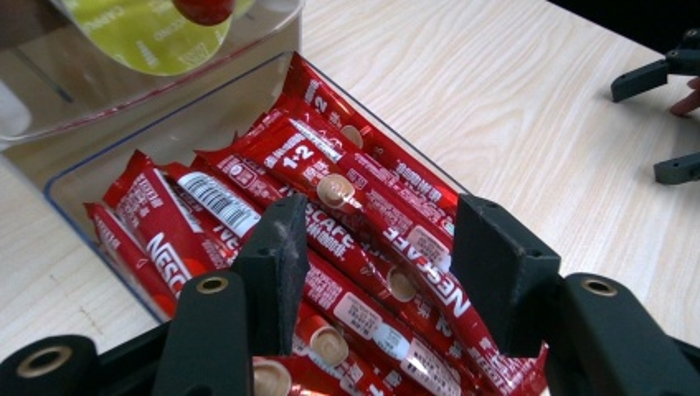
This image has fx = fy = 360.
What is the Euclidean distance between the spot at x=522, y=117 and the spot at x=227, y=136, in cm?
24.4 cm.

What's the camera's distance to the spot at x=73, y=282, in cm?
18.2 cm.

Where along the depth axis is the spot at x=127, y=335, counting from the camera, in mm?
171 mm.

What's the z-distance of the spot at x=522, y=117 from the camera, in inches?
11.9 in.

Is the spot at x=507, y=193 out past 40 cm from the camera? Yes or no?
No.

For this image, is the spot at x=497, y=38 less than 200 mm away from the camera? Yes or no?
No.

